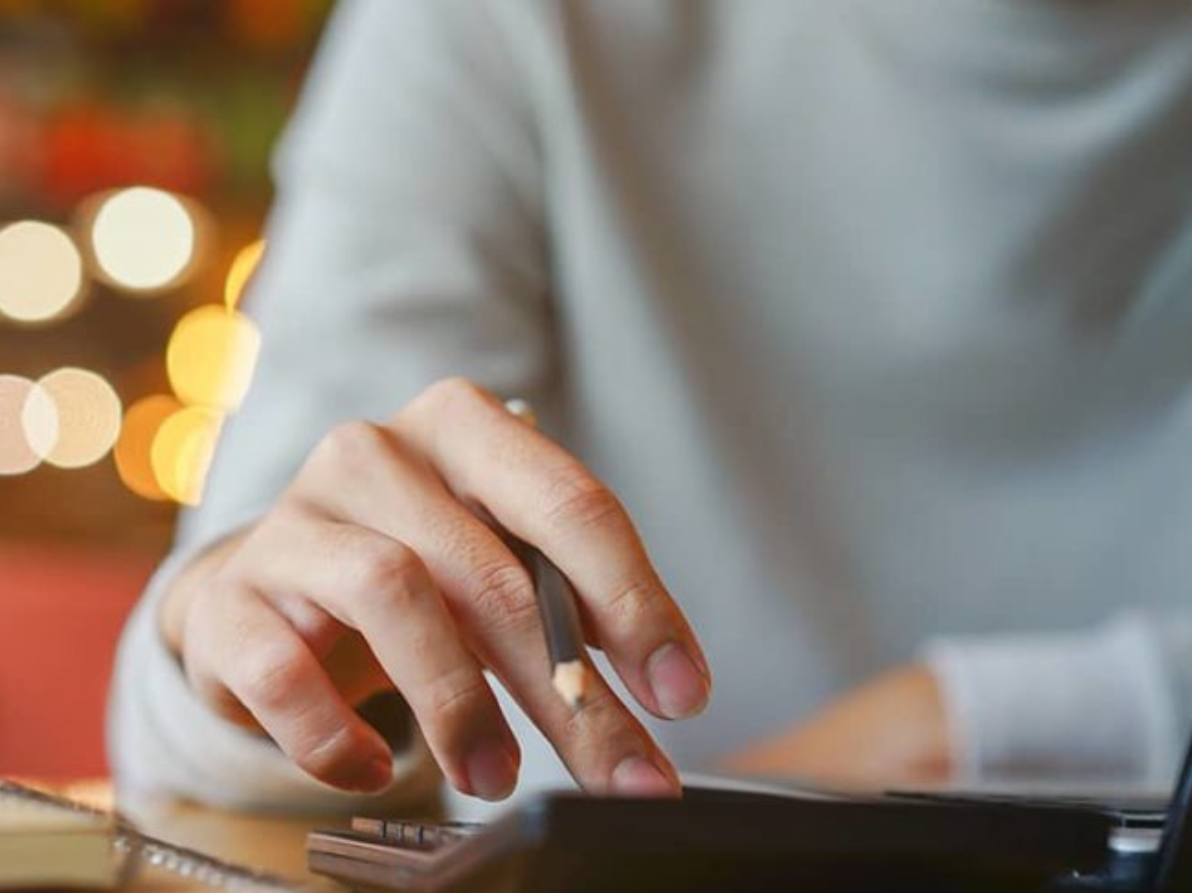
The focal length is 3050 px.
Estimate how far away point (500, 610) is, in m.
0.90
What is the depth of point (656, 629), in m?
0.88
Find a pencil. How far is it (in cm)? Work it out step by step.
Position in the image: (555, 607)
Edges: (513, 399), (577, 704)
Size in pixels = √((577 - 513)² + (704 - 399)²) = 312 px
Actual size ≈ 9.0 cm
Depth = focal length · actual size / size in pixels = 3050 · 9.0 / 312 = 88.0 cm
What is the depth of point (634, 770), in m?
0.86
